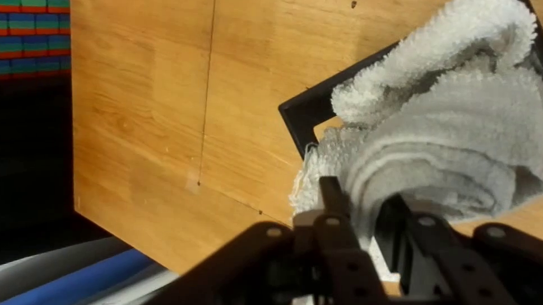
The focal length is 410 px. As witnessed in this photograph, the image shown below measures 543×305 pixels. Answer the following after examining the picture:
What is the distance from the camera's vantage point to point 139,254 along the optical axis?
1.322 m

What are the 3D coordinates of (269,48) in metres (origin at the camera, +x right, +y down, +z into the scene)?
(-0.002, -0.099, 0.389)

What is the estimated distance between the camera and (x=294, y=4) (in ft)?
1.191

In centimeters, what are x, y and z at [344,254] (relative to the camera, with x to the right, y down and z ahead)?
(1.8, 2.5, 10.2)

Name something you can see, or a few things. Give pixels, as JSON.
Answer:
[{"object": "rolled towel", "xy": [458, 112]}]

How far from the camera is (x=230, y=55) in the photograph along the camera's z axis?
41.4cm

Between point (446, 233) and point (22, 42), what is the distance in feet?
2.748

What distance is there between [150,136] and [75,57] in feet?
0.504

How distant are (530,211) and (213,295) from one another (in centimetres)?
30.3

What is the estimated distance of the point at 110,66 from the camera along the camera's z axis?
513 mm

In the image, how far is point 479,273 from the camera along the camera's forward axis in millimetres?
94

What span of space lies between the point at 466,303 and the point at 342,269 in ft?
0.087

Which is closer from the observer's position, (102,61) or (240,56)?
(240,56)

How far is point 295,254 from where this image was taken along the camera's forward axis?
119mm

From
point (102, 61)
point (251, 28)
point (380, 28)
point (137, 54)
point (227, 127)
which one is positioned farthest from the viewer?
point (102, 61)

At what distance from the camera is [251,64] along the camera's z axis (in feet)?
1.327

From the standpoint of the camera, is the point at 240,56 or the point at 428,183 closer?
the point at 428,183

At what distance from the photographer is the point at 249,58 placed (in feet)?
1.323
